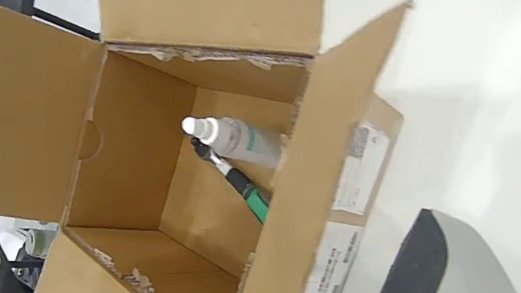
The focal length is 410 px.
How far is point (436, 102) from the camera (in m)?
0.365
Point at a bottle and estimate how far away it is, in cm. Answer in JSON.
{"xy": [233, 139], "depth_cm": 39.6}
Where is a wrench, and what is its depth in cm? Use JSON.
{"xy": [245, 191], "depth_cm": 47.0}
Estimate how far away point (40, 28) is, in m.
0.428
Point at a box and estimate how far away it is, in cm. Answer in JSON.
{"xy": [131, 155], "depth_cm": 55.0}
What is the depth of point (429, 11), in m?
0.372
